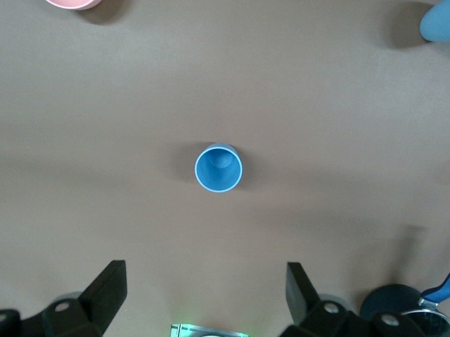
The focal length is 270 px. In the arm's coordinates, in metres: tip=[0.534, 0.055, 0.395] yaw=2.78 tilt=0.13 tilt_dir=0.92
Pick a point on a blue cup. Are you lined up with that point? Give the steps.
Blue cup: pixel (219, 164)
Spot straight below the gripper: (226, 153)
Error right in the image ≈ -0.014 m
Error up in the image ≈ -0.023 m
Image right, in the arm's axes = (cos(yaw), sin(yaw)) = (cos(2.78), sin(2.78)) = (-0.935, 0.354)
Image up, in the arm's axes = (-sin(yaw), cos(yaw)) = (-0.354, -0.935)
Move = error right × image right + error up × image up = -0.014 × (-0.935, 0.354) + (-0.023) × (-0.354, -0.935) = (0.021, 0.017) m
Target = tip + move = (0.534, 0.055) + (0.021, 0.017) = (0.555, 0.072) m
Distance to move = √(0.021² + 0.017²) = 0.027 m
Lined up (within 0.02 m)? 0.027 ≥ 0.02, so no
